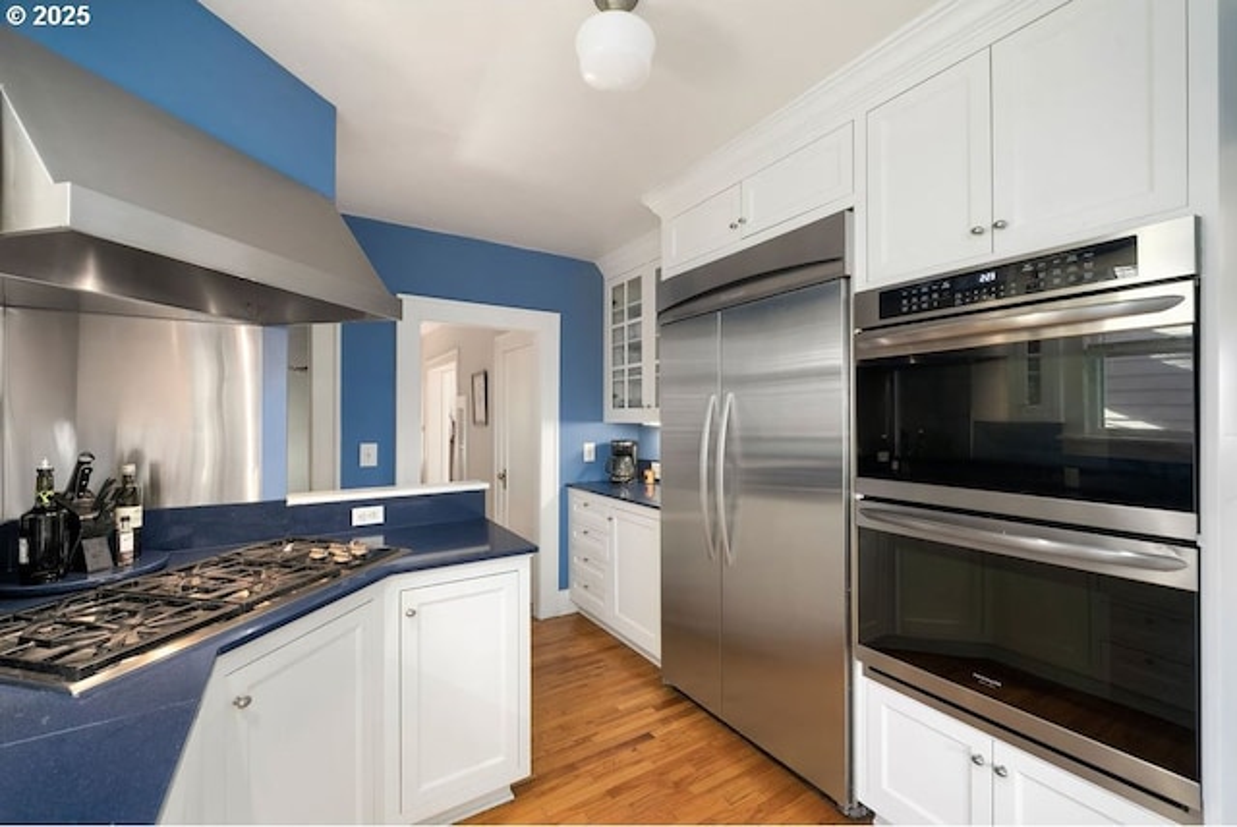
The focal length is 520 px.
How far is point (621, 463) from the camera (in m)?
3.738
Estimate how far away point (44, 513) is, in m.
1.330
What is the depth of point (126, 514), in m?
1.542
